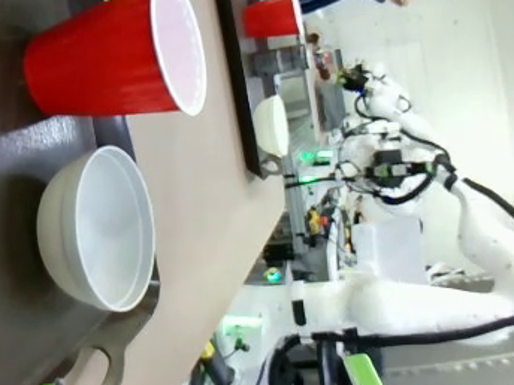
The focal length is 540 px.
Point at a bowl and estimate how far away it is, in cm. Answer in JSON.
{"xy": [271, 130], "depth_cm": 98.2}
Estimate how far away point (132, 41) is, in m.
0.319
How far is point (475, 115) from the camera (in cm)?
449.8
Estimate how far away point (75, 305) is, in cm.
39.2
